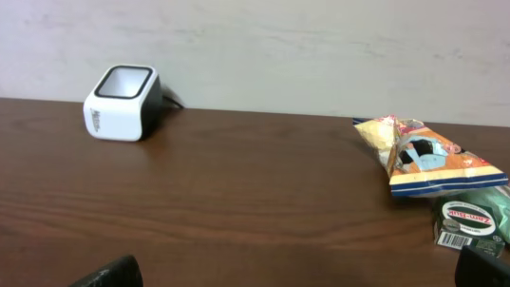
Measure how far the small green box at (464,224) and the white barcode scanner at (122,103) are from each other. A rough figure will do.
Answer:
48 cm
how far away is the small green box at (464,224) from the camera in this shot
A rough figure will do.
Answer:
34 cm
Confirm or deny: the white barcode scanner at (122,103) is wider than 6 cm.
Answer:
Yes
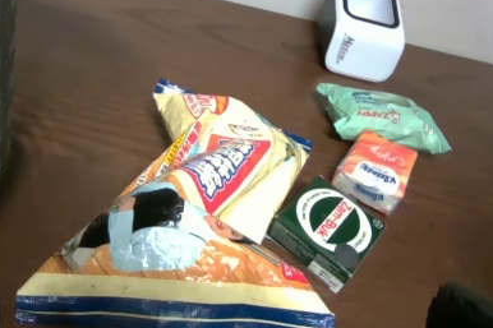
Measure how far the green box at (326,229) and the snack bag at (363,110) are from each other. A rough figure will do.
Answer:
16 cm
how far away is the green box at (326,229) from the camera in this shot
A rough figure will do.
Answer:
28 cm
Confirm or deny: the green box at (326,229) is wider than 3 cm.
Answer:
Yes
